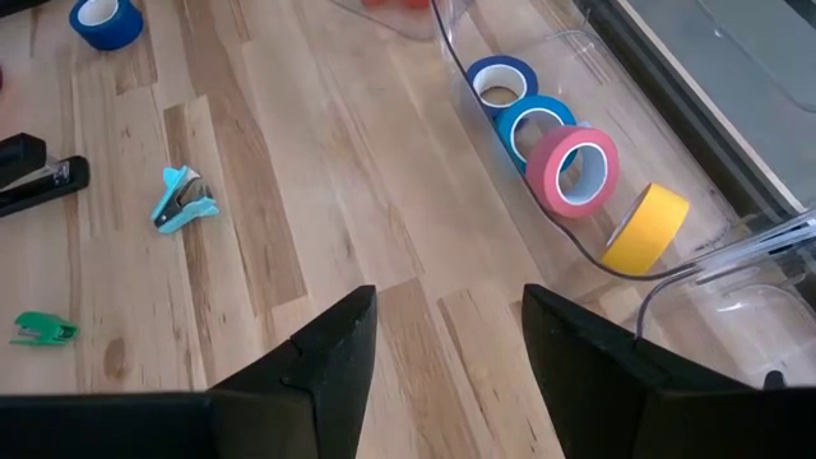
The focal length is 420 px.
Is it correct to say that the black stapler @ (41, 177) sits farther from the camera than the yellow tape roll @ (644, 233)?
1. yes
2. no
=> 1.
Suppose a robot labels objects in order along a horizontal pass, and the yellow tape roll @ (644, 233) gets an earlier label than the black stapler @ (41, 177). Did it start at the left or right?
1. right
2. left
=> 1.
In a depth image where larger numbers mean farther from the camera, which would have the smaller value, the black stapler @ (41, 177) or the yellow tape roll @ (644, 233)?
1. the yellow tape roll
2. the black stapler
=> 1.
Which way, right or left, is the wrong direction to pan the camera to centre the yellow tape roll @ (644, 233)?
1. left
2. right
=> 1.
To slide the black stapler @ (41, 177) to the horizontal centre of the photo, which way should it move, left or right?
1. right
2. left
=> 1.
